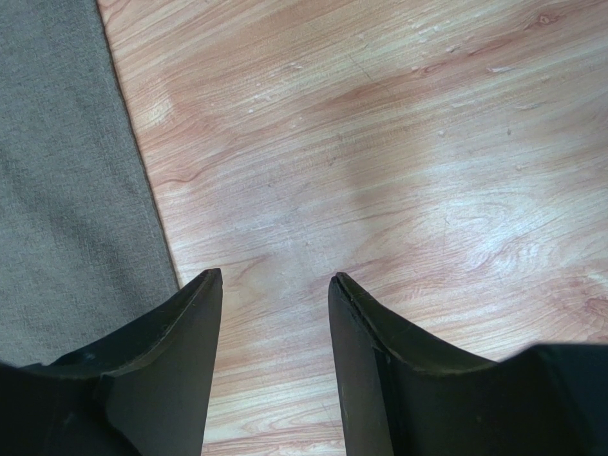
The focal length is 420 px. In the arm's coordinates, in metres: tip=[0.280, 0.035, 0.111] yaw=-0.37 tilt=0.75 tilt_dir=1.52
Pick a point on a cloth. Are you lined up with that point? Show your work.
Cloth: at (20, 263)
Where the gripper would land if it went straight down: (323, 231)
Gap right in the picture ≈ -0.233 m
Gap up in the picture ≈ -0.035 m
Picture right, in the arm's axes = (cos(yaw), sin(yaw)) = (cos(-0.37), sin(-0.37)) = (0.932, -0.362)
Picture up, in the arm's axes = (-sin(yaw), cos(yaw)) = (0.362, 0.932)
Move = gap right × picture right + gap up × picture up = -0.233 × (0.932, -0.362) + (-0.035) × (0.362, 0.932) = (-0.230, 0.052) m
New position = tip + move = (0.280, 0.035) + (-0.230, 0.052) = (0.050, 0.087) m
Distance to move = √((-0.230)² + 0.052²) = 0.236 m
Lined up (within 0.02 m)? 0.236 ≥ 0.02, so no
